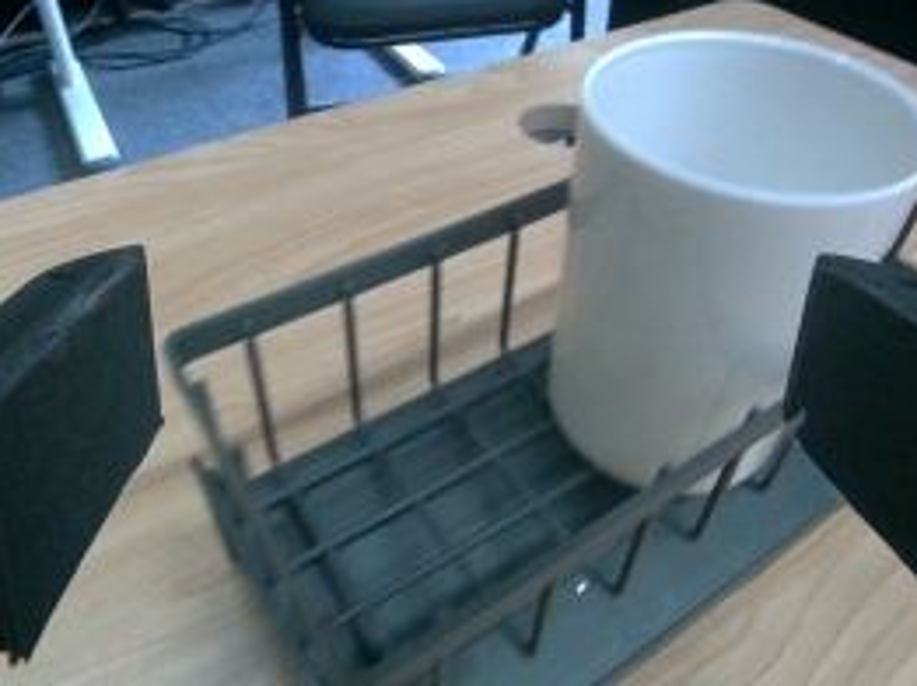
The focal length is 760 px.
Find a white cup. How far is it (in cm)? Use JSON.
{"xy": [729, 239], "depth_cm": 14.2}
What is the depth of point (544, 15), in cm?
104.8
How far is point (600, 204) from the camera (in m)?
0.16
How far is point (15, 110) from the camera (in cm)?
171.6
